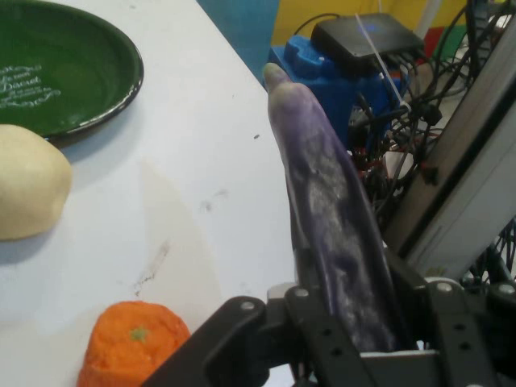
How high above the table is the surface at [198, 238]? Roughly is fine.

0 centimeters

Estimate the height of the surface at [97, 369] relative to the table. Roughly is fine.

4 centimeters

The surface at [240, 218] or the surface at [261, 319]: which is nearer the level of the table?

The surface at [240, 218]

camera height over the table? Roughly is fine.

29 centimeters

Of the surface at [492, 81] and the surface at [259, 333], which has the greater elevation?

The surface at [259, 333]

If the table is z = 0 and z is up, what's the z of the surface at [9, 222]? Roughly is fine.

3 centimeters

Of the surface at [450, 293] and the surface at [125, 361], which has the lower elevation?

The surface at [125, 361]

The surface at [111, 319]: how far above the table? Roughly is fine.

5 centimeters

